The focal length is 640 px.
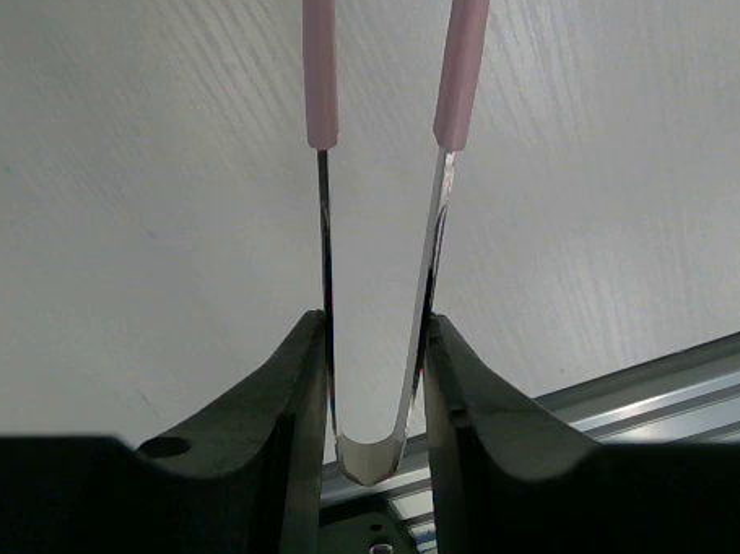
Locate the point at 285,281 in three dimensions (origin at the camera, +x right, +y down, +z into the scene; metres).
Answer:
(-0.034, 0.002, 0.260)

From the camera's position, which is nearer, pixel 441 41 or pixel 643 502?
pixel 643 502

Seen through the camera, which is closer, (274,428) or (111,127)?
(274,428)

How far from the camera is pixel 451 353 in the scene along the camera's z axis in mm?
116

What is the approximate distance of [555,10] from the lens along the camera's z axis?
200 millimetres

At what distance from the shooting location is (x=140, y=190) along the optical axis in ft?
0.764

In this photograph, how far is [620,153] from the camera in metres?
0.232

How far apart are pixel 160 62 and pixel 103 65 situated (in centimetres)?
1.9

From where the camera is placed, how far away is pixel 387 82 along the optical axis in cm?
21.2

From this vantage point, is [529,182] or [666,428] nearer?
[529,182]

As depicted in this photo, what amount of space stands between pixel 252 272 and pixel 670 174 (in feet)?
0.551

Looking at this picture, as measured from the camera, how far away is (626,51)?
209 millimetres

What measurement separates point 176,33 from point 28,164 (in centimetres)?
7.5

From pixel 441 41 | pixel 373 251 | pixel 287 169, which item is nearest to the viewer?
pixel 441 41

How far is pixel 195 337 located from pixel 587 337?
0.174 meters

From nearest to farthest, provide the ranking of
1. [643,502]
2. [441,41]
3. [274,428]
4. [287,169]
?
1. [643,502]
2. [274,428]
3. [441,41]
4. [287,169]

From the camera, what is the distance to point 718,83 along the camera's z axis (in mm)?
217

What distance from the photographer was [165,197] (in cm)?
23.5

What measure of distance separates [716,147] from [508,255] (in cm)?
8.8

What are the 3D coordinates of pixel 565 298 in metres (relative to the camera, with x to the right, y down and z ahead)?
(0.084, 0.009, 0.273)

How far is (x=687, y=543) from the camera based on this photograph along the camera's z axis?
0.032 m

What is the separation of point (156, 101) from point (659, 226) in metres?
0.197

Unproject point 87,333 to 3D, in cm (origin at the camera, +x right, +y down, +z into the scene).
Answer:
(-12.0, 2.4, 27.3)
